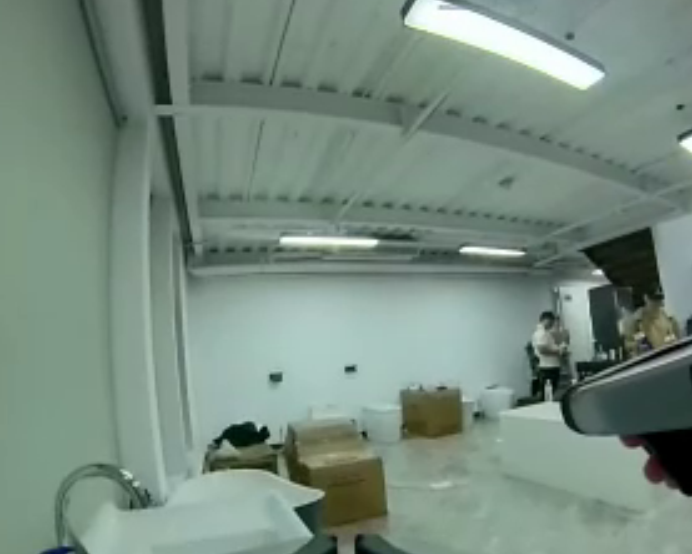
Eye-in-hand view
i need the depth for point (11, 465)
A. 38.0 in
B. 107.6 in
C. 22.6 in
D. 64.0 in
C
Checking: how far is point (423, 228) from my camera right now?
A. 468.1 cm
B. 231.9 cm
A
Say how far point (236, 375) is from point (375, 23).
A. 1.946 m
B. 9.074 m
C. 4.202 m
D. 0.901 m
C
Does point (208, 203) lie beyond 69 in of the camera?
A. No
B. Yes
B
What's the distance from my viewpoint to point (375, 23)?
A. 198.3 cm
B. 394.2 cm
A
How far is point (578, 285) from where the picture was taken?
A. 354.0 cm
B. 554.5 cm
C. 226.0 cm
B
